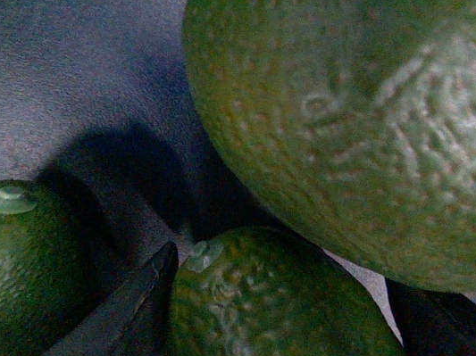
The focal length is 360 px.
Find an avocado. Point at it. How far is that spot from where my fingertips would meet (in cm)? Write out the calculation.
Where the fingertips would meet: pixel (281, 257), depth ≈ 10.0 cm
Avocado: pixel (267, 311), depth ≈ 7.0 cm
Forward = object depth − fingertip depth = 7.0 − 10.0 = -3.0 cm
Right of the fingertips ≈ -0.5 cm
Down from the fingertips ≈ 0.4 cm
Distance = √(forward² + right² + down²) = √((-3.0)² + (-0.5)² + 0.4²) = 3.1 cm
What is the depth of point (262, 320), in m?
0.07
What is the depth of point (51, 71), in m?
0.09
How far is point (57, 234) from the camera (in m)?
0.08
